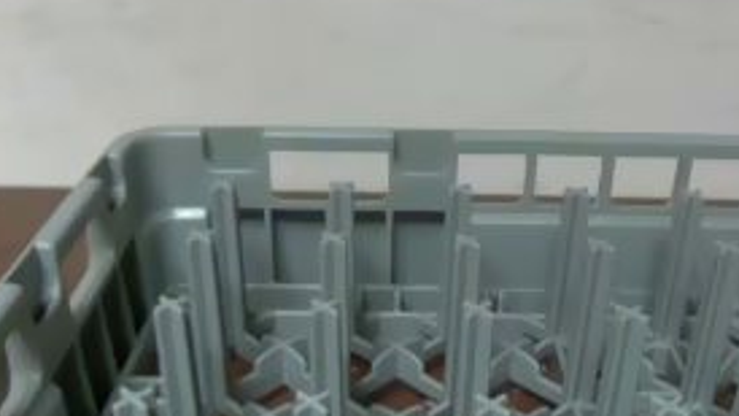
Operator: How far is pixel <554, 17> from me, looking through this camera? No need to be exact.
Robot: Roughly 56 centimeters.
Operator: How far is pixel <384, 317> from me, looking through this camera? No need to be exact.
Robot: Roughly 43 centimeters.
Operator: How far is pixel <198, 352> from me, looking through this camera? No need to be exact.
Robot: Roughly 39 centimeters.
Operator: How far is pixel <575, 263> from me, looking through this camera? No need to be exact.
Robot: Roughly 42 centimeters.
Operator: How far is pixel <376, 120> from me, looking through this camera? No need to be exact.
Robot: Roughly 59 centimeters.
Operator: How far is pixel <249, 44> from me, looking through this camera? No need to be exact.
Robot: Roughly 58 centimeters.
